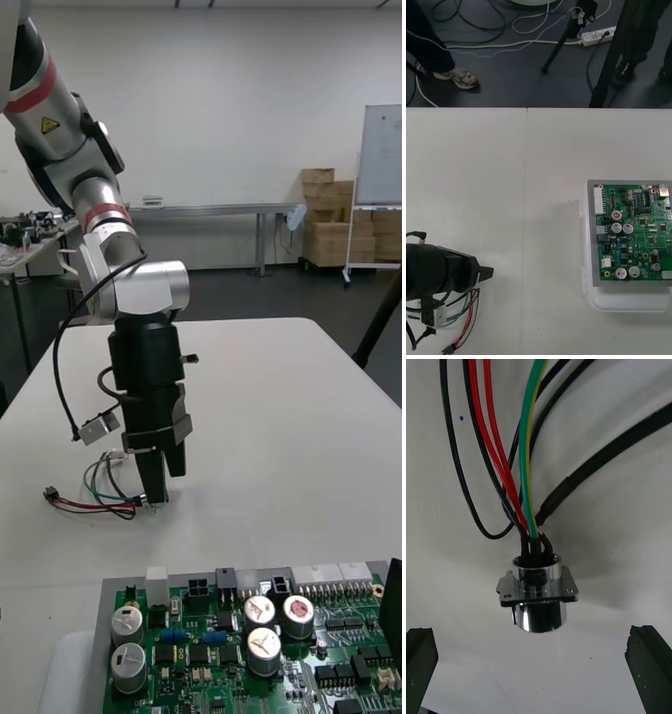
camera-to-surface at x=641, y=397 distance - 6.5cm.
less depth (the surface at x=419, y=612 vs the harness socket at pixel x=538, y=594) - The harness socket at pixel x=538, y=594.
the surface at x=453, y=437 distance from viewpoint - 8.9cm.
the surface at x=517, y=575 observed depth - 10.0cm.
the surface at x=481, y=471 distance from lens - 9.5cm.
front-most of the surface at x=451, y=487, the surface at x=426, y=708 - The surface at x=451, y=487.
